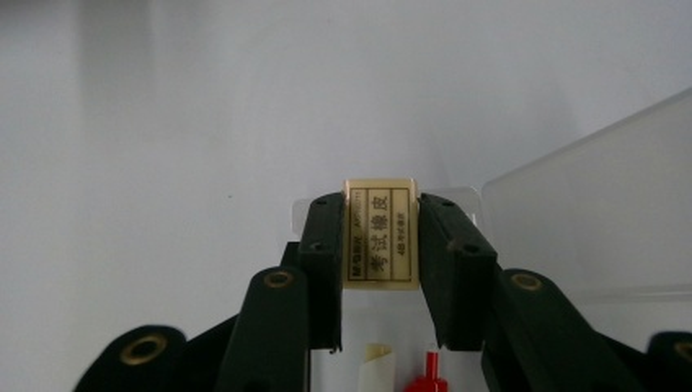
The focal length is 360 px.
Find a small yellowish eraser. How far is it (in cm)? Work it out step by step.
Pixel: (381, 211)
Edge pixels: (381, 180), (381, 288)
Size in the image = 288 - 180 = 108 px
Actual size ≈ 2.8 cm
Distance = focal length * actual size / size in the image = 360 * 2.8 / 108 = 9.3 cm
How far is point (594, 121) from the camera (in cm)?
16.2
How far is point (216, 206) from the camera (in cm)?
16.2
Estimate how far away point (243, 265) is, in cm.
15.3
